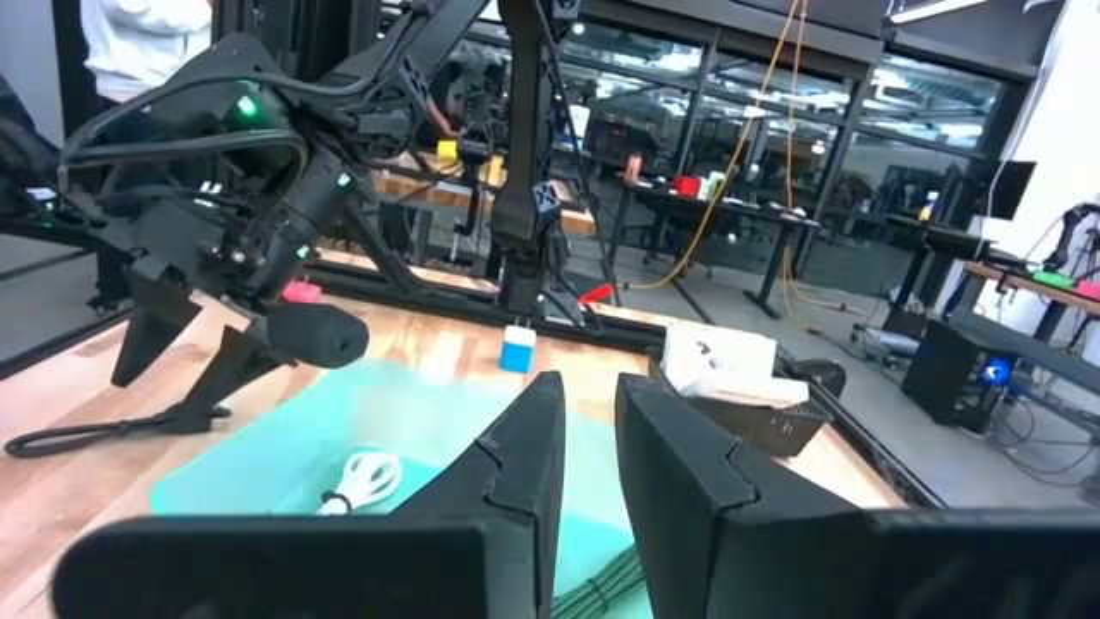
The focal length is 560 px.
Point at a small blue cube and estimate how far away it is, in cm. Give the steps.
Pixel: (518, 353)
Edge pixels: (514, 370), (522, 327)
Span in pixels = √((522 − 514)² + (370 − 327)²) = 44 px
True span ≈ 4.5 cm
Distance = focal length × true span / span in pixels = 560 × 4.5 / 44 = 57.3 cm
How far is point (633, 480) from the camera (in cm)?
9.3
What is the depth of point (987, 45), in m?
4.39
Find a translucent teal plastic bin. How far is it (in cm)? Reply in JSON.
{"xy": [375, 406], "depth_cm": 40.0}
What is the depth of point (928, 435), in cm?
271.3
